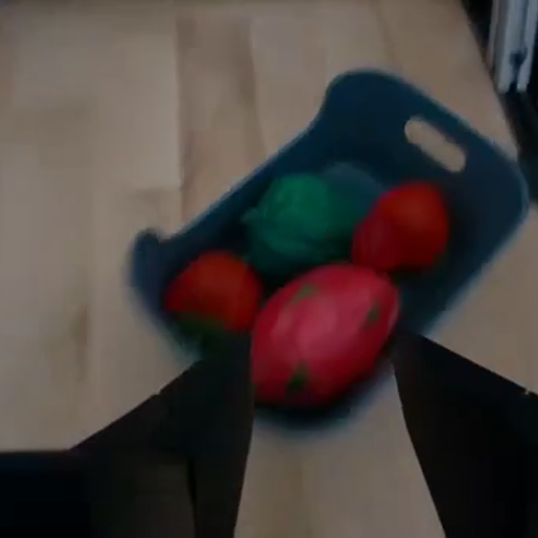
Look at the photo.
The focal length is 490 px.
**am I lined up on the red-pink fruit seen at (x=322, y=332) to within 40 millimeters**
yes

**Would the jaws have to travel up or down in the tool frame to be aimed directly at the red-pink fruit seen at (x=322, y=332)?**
It's down in the gripper's frame.

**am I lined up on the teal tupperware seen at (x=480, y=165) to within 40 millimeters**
no

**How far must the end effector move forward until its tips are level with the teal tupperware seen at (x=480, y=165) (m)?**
0.113 meters more.

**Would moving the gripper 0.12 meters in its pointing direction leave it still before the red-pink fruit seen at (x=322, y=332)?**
no

